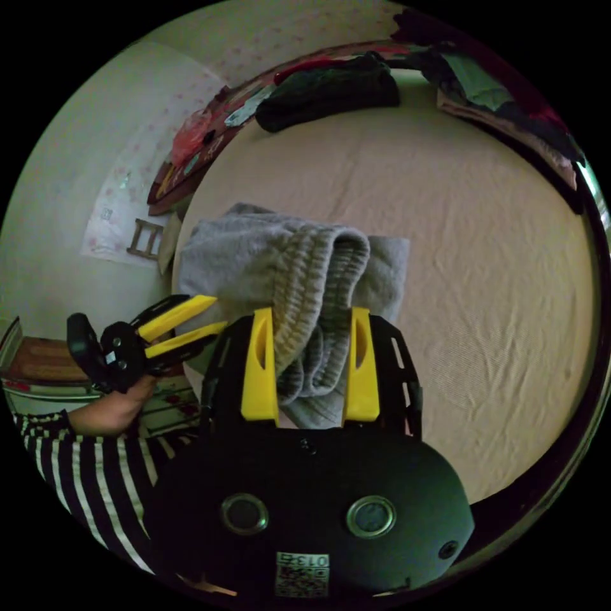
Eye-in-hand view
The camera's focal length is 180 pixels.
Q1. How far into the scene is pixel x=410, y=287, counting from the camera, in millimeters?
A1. 220mm

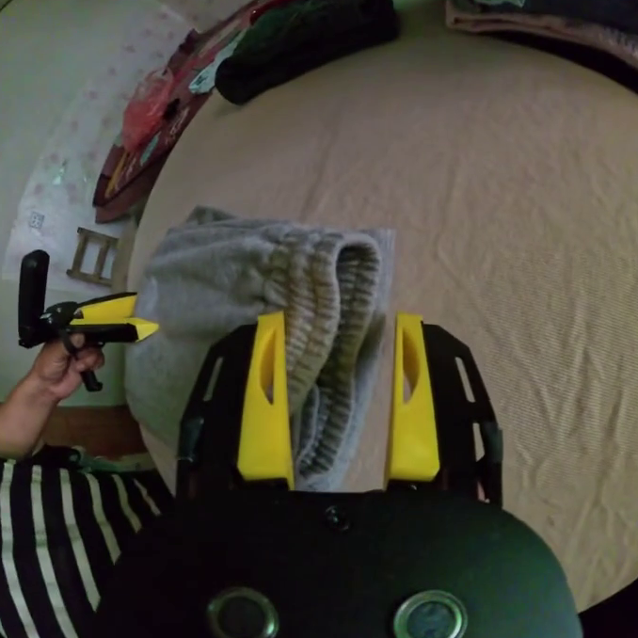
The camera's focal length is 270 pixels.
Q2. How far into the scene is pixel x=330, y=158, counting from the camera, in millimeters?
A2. 321mm

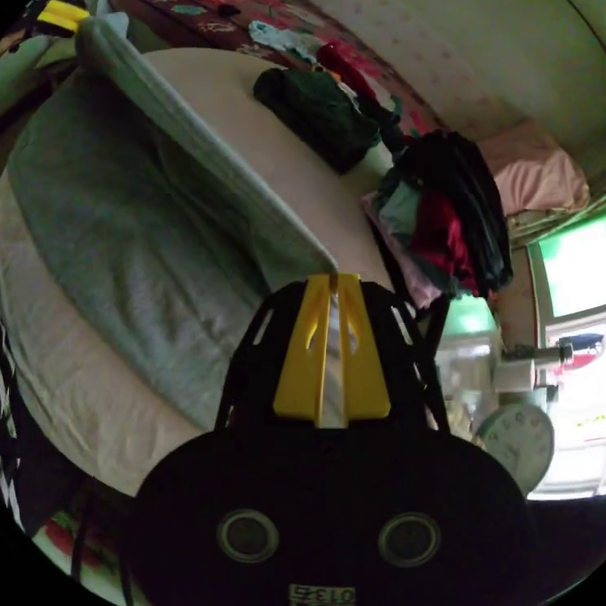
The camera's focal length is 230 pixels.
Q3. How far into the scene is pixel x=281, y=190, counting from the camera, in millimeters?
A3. 548mm

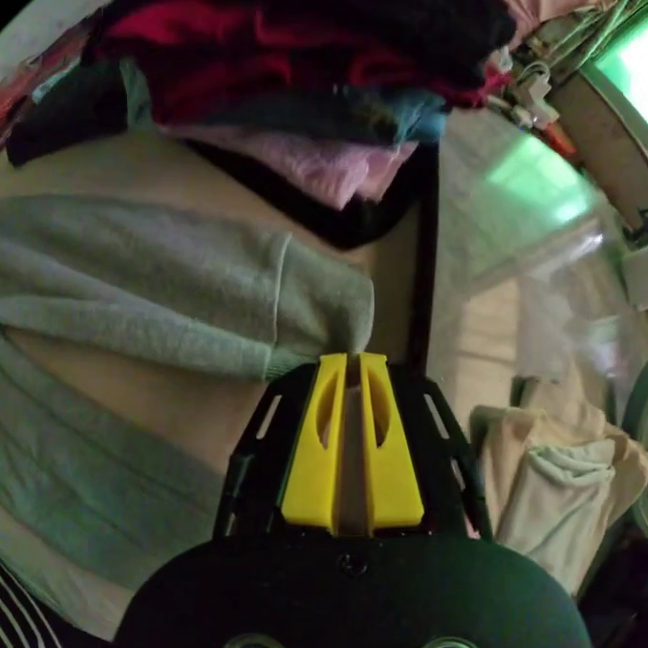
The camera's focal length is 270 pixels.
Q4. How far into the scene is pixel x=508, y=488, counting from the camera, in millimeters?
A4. 227mm

